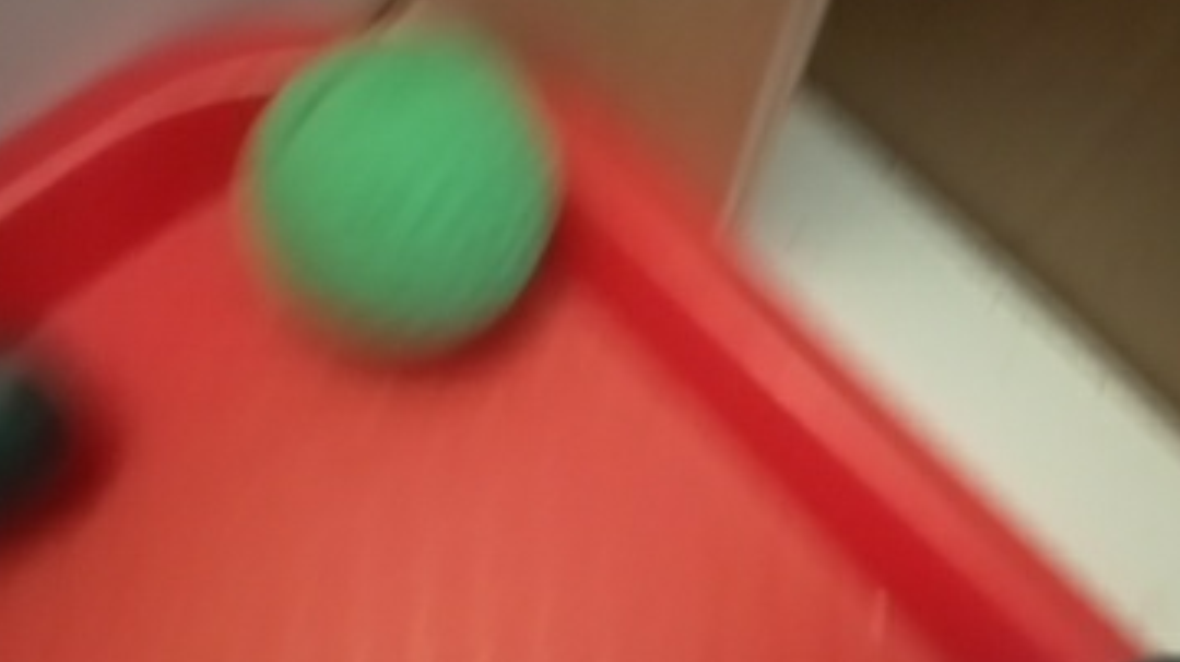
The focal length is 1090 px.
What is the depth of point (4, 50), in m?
0.13
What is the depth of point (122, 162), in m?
0.14
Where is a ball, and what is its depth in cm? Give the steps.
Location: (401, 188)
Opposite edges: (335, 51), (476, 332)
Size in pixels = sqrt((476 - 335)^2 + (332 - 51)^2) = 314 px
Real size: about 3.9 cm
Depth = focal length * real size / size in pixels = 1090 * 3.9 / 314 = 13.5 cm
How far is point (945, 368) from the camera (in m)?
0.17
